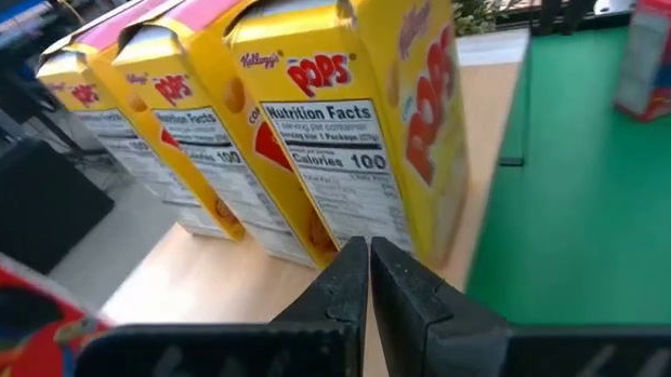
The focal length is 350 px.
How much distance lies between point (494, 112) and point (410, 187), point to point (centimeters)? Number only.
14.4

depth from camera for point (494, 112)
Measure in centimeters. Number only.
21.9

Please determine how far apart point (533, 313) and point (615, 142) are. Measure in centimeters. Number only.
21.1

